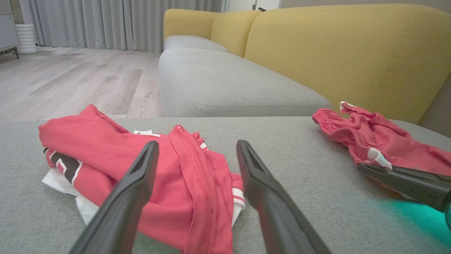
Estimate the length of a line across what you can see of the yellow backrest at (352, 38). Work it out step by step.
Physical span ≈ 35.6 cm
Opposite edges: (340, 100), (360, 5)
Span in pixels = √((360 - 340)² + (100 - 5)²) = 97 px
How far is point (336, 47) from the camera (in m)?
0.741
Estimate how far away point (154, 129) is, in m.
0.333
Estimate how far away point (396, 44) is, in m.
0.555
